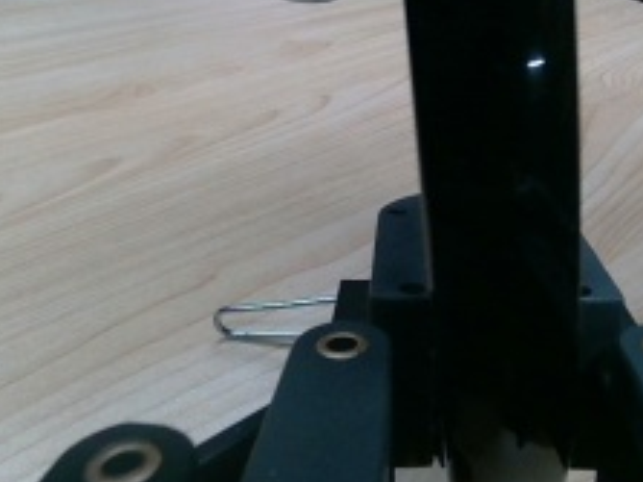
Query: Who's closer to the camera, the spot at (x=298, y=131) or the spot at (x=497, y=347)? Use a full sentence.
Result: Looking at the spot at (x=298, y=131) and the spot at (x=497, y=347), the camera sits closer to the spot at (x=497, y=347).
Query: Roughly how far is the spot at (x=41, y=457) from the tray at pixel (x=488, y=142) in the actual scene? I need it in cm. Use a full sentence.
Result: As the crow flies, the spot at (x=41, y=457) to the tray at pixel (x=488, y=142) is 16.9 cm.
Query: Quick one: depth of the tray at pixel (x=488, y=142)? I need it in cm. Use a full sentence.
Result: From the lens, the tray at pixel (x=488, y=142) is about 5.9 cm away.
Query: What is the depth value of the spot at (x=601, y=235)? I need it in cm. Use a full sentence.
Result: The picture puts the spot at (x=601, y=235) at a depth of 25.8 cm.
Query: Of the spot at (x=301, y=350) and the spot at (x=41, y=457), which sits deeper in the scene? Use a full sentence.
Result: Between the spot at (x=301, y=350) and the spot at (x=41, y=457), the object deeper in the scene is the spot at (x=41, y=457).
